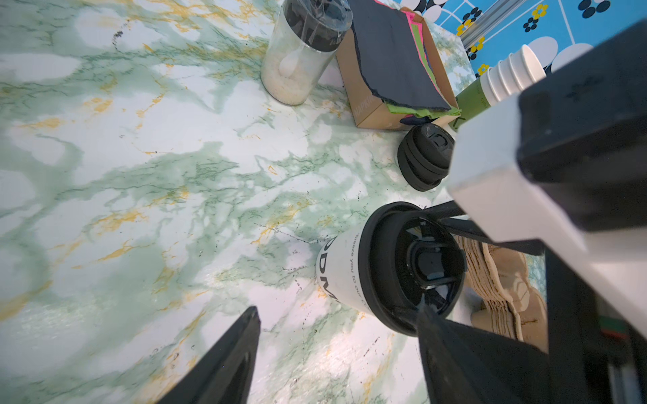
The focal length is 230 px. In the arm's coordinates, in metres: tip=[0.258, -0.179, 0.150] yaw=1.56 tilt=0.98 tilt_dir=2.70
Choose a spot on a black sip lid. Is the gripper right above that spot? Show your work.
Black sip lid: at (416, 266)
Spot straight below the gripper: (252, 302)
Gap right in the image ≈ 0.074 m
Gap up in the image ≈ 0.023 m
Image right, in the arm's axes = (cos(yaw), sin(yaw)) = (cos(1.56), sin(1.56)) = (0.011, 1.000)
Image up, in the arm's axes = (-sin(yaw), cos(yaw)) = (-1.000, 0.011)
Move = gap right × image right + gap up × image up = 0.074 × (0.011, 1.000) + 0.023 × (-1.000, 0.011) = (-0.022, 0.074) m
New position = tip + move = (0.258, -0.179) + (-0.022, 0.074) = (0.236, -0.105) m
Distance to move = √((-0.022)² + 0.074²) = 0.077 m
Lined up (within 0.02 m)? 0.077 ≥ 0.02, so no
